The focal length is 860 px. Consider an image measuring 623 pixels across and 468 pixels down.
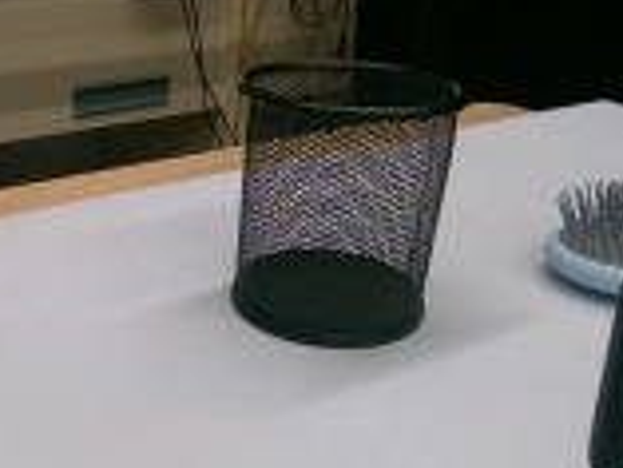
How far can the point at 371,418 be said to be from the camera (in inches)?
12.44

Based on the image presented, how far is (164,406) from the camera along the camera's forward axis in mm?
307

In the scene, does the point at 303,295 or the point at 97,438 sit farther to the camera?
the point at 303,295

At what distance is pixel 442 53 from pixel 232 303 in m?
1.304

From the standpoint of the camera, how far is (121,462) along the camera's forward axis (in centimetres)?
27.3

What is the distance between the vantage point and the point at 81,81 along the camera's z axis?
158.2cm

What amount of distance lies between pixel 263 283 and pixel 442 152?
0.085 meters

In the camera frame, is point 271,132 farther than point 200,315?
No

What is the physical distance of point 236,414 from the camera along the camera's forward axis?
307 mm

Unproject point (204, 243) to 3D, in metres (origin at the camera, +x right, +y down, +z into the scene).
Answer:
(-0.056, 0.005, 0.446)

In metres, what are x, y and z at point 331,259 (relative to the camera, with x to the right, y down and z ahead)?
(0.006, 0.010, 0.346)

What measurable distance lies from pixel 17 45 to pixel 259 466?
1.357 m

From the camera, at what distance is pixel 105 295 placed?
1.254 feet

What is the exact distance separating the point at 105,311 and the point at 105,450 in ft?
0.324

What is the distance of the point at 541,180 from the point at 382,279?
0.823 ft

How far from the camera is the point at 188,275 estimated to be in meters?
0.408

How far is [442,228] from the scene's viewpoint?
0.491 m

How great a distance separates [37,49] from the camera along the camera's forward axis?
4.931 feet

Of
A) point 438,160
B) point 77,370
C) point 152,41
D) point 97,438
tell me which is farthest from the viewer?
point 152,41

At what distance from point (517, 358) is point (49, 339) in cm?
18.7

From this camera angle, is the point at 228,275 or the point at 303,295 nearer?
the point at 303,295

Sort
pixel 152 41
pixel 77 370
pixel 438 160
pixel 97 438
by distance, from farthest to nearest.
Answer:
pixel 152 41 > pixel 438 160 > pixel 77 370 > pixel 97 438

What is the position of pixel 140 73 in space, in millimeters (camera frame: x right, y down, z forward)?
(-332, -313, 1660)
